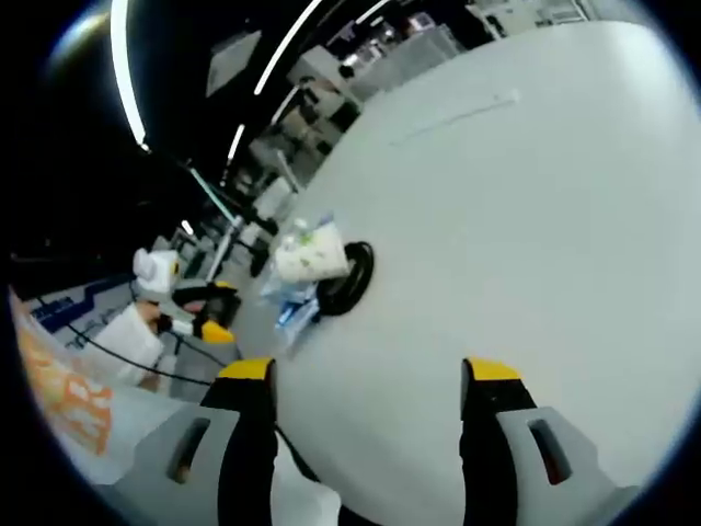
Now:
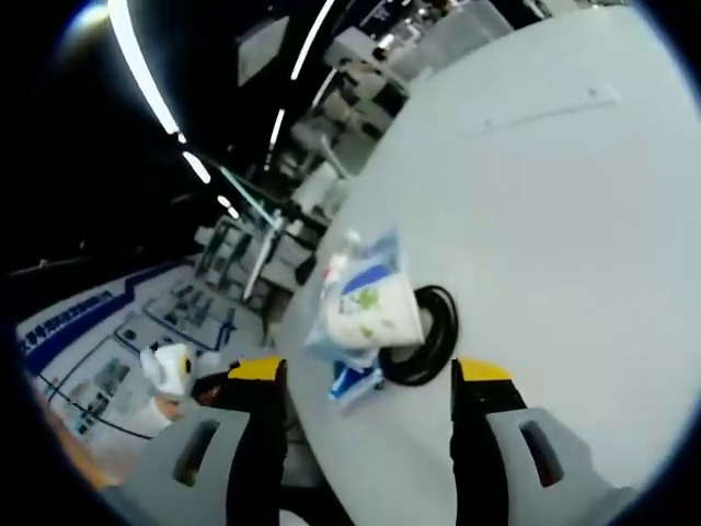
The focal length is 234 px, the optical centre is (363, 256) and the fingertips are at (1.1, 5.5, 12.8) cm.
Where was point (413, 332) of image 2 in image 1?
[339, 262]
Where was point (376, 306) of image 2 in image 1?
[312, 242]
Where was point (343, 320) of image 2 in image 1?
[287, 255]
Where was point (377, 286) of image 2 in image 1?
[314, 232]
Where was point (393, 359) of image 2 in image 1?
[326, 293]
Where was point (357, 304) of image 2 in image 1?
[298, 243]
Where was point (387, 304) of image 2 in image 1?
[320, 242]
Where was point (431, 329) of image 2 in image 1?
[353, 267]
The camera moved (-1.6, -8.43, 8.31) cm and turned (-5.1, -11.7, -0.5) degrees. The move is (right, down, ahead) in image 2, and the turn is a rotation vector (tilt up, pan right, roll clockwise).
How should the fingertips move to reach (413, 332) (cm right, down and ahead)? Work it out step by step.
Same point in image 1: (339, 262)
Lens distortion: small
With the camera's turn undone = (339, 262) rotated by (5.1, 11.7, 0.5) degrees = (387, 241)
Parallax in y = 241 - 332 = -91 px
Pixels from centre = 241 - 256 = -15 px
Depth = (focal length * move down - pixels from centre * move ahead) / parallax = (234 * (-8.43) - (-15) * 8.31) / (-91) = (-1972.62 - (-124.65)) / (-91) = -1847.97 / (-91) = 20.3 cm
Right of the camera: about 4.6 cm
Down from the camera: about 7.0 cm
From the fingertips = (right, down, depth) - fingertips = (4.6, 7.0, 20.3) - (1.1, 5.5, 12.8) = (3.5, 1.5, 7.5) cm
Between the fingers? no
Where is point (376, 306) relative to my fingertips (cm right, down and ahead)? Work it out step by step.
Same point in image 1: (312, 242)
Lens distortion: small
With the camera's turn undone = (312, 242) rotated by (5.1, 11.7, 0.5) degrees = (361, 221)
Parallax in y = 221 - 306 = -85 px
Pixels from centre = 221 - 256 = -35 px
Depth = (focal length * move down - pixels from centre * move ahead) / parallax = (234 * (-8.43) - (-35) * 8.31) / (-85) = (-1972.62 - (-290.85)) / (-85) = -1681.77 / (-85) = 19.8 cm
Right of the camera = (x - centre x) * depth / focal length = (376 - 363) * 19.8 / 234 = 1.1 cm
Down from the camera = (y - centre y) * depth / focal length = (306 - 256) * 19.8 / 234 = 4.2 cm
From the fingertips = (right, down, depth) - fingertips = (1.1, 4.2, 19.8) - (1.1, 5.5, 12.8) = (0.0, -1.3, 7.0) cm
Between the fingers? no
